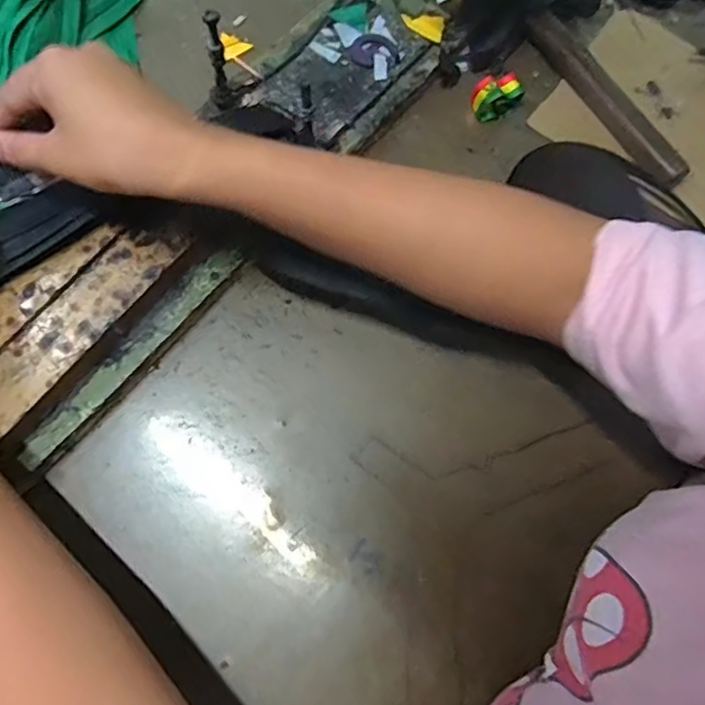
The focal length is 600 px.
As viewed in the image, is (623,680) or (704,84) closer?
(623,680)

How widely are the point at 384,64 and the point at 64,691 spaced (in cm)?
42.1

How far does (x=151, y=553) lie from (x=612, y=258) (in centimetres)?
29.5

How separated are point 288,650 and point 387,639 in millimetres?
55

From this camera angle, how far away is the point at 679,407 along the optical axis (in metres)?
0.261

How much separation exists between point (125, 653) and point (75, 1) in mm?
443

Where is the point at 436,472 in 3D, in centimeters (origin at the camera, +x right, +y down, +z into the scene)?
(5.1, 7.2, 38.4)

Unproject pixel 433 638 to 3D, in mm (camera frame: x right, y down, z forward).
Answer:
(45, 159, 359)

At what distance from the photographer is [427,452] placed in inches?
15.23

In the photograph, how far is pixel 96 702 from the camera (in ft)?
0.766

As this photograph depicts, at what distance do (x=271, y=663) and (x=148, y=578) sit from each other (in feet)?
0.273

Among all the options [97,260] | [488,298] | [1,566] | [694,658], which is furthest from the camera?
[97,260]

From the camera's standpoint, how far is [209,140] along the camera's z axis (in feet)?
0.923

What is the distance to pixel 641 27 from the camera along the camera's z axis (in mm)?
494

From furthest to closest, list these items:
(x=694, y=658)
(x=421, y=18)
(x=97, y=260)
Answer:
1. (x=421, y=18)
2. (x=97, y=260)
3. (x=694, y=658)

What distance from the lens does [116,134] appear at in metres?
0.271

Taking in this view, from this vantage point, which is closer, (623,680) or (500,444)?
(623,680)

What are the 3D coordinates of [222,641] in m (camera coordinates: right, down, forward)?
(-0.072, 0.158, 0.350)

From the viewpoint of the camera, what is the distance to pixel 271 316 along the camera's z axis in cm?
40.4

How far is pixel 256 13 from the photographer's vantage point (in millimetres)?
472

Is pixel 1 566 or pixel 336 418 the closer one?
pixel 1 566

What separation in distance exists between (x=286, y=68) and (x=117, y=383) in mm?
260

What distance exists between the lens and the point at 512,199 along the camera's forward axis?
0.293m
